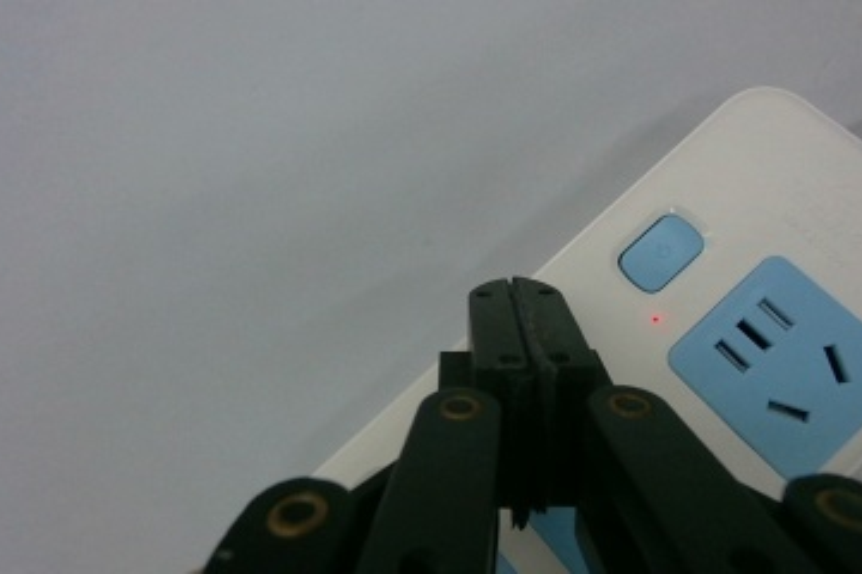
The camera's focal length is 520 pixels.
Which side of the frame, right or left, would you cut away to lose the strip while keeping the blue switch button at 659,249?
Right
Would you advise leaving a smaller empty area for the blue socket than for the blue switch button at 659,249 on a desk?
No
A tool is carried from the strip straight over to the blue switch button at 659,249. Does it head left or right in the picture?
Left
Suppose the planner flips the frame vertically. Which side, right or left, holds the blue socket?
Right
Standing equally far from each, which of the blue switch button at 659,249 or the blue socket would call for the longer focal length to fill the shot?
The blue switch button
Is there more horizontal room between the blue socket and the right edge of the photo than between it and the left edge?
No
